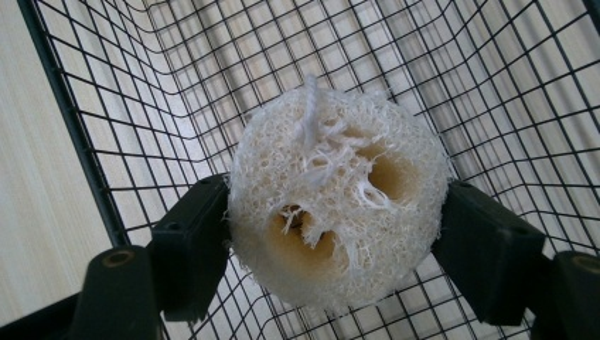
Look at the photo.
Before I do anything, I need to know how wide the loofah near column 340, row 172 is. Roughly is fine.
51 millimeters

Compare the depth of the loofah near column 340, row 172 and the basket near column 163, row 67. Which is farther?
the basket

